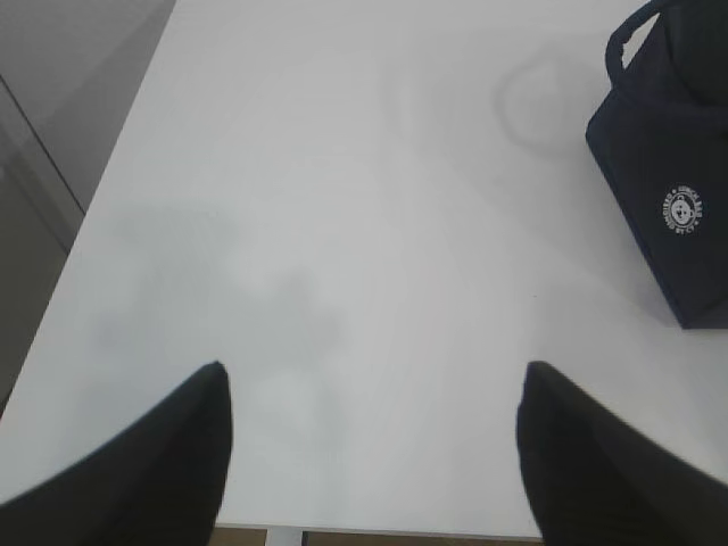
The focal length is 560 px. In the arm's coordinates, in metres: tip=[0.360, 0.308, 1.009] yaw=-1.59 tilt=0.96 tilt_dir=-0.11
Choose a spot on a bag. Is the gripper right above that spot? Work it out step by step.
Bag: at (671, 192)
Where the gripper would land: (322, 538)
Offset right in the picture: about 0.199 m
Offset up in the picture: about 0.187 m
Picture right, in the arm's axes = (cos(yaw), sin(yaw)) = (cos(-1.59), sin(-1.59)) = (-0.019, -1.000)
Picture up, in the arm's axes = (-sin(yaw), cos(yaw)) = (1.000, -0.019)
Move = offset right * picture right + offset up * picture up = 0.199 * (-0.019, -1.000) + 0.187 * (1.000, -0.019) = (0.183, -0.203) m
Goal = tip + move = (0.360, 0.308) + (0.183, -0.203) = (0.543, 0.105) m
Distance to move = sqrt(0.183^2 + (-0.203)^2) = 0.273 m
Lined up (within 0.02 m)? 0.273 >= 0.02, so no
